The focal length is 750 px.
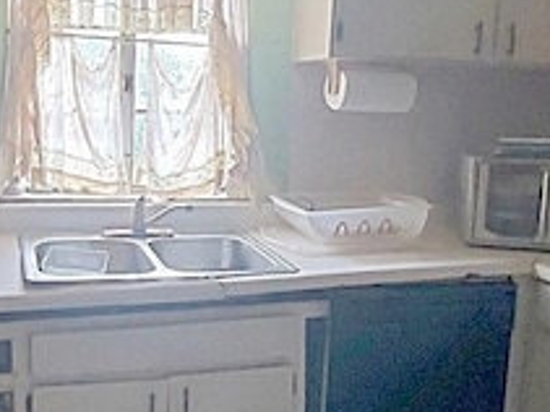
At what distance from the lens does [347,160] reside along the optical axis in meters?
2.86

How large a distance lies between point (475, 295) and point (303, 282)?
59 centimetres

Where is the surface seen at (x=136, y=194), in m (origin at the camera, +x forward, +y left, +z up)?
(2.64, 0.50, 0.04)

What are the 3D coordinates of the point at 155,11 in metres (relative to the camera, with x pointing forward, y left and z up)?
(2.57, 0.42, 0.68)

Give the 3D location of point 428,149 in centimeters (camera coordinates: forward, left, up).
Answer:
(297, -56, 22)

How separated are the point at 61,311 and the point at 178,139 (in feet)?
3.26

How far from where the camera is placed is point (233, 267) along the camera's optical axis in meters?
2.47

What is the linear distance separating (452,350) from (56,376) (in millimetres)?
1192

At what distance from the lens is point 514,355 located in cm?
251

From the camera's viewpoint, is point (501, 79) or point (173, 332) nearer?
point (173, 332)

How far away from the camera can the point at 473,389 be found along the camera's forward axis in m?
2.45

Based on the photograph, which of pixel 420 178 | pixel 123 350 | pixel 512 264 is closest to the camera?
pixel 123 350

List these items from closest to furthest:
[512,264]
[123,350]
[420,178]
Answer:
[123,350], [512,264], [420,178]

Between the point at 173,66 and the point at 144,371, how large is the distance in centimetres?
114

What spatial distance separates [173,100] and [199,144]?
7.3 inches

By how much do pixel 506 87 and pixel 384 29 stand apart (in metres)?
0.76

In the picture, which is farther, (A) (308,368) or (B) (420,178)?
(B) (420,178)

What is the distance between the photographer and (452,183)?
9.93 feet

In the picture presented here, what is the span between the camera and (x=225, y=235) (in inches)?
102

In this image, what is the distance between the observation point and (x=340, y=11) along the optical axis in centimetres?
243

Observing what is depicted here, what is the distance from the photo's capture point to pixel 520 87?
3.05 metres

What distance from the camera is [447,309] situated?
235cm

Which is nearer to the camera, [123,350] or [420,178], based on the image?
[123,350]
